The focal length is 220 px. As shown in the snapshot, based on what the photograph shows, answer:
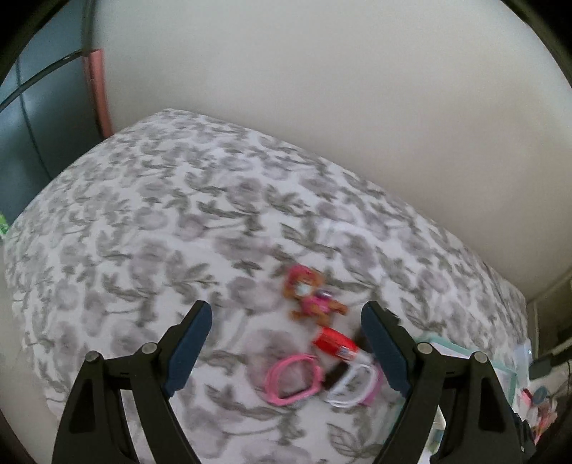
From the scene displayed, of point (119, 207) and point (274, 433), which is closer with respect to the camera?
point (274, 433)

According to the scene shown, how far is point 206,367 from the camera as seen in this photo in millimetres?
199

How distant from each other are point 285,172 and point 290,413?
383 mm

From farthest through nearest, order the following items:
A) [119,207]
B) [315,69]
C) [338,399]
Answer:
[315,69], [119,207], [338,399]

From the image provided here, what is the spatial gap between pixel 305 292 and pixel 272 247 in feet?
0.289

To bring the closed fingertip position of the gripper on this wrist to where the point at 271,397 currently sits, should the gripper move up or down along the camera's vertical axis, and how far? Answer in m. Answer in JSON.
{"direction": "down", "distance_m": 0.115}

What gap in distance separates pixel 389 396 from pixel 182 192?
43.1 cm

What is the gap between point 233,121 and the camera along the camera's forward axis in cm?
52.7

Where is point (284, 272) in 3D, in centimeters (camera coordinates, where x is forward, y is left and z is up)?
(28.0, 0.0, -3.5)

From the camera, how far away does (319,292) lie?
0.244m

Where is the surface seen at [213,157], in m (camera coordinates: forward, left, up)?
(0.405, 0.145, 0.178)

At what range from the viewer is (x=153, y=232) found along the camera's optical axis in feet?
0.936

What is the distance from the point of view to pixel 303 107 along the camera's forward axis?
1.385 ft

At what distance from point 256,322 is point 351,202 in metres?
0.263

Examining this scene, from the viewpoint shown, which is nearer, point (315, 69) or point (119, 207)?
point (119, 207)

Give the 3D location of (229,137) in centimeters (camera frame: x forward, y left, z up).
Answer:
(45.6, 12.9, 25.0)

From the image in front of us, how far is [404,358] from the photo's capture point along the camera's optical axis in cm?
6.5

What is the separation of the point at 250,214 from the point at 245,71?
1.310ft

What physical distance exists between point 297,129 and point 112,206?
1.404 ft

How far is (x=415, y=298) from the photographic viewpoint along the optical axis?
0.917ft

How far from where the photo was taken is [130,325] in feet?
0.671

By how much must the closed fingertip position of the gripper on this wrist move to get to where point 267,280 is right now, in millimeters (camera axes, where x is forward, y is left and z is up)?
(140, 22, -9)

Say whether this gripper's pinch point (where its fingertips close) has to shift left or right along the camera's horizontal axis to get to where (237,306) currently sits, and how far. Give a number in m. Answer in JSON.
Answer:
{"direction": "left", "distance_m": 0.056}

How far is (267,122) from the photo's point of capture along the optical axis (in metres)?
0.487

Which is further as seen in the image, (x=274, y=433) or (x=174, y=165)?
(x=174, y=165)

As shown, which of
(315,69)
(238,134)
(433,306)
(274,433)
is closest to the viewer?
(274,433)

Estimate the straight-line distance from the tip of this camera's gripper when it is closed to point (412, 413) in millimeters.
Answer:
98
